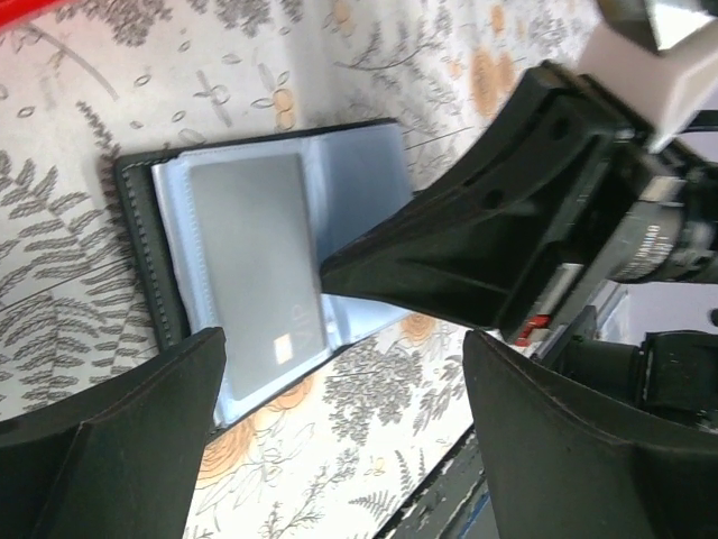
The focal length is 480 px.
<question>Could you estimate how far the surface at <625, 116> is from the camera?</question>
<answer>Approx. 16.9 centimetres</answer>
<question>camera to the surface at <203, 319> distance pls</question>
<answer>Approx. 16.3 centimetres</answer>
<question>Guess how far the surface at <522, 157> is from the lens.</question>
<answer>Approx. 17.4 centimetres</answer>
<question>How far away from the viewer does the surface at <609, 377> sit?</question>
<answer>Approx. 45.8 centimetres</answer>
